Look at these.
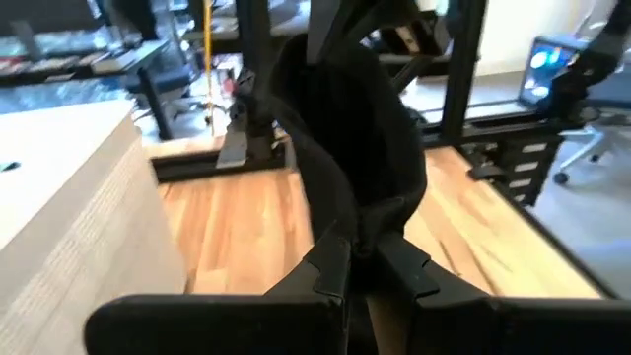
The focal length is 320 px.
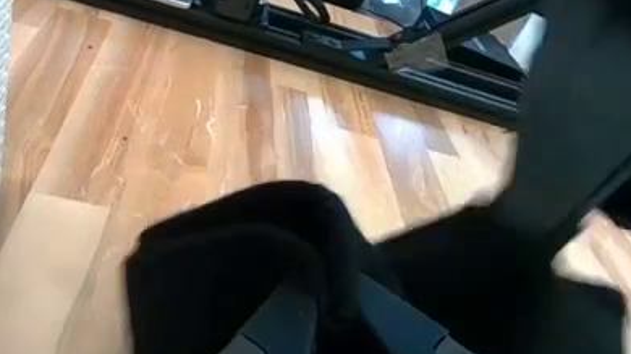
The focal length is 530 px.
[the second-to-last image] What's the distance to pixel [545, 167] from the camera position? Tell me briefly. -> It's 0.716 m away.
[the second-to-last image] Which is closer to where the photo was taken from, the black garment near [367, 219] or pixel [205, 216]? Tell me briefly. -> The closer one is the black garment near [367, 219].
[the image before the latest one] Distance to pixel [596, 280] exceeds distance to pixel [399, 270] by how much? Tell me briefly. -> About 0.308 m further away.
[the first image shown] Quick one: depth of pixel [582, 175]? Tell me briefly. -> 1.940 m.
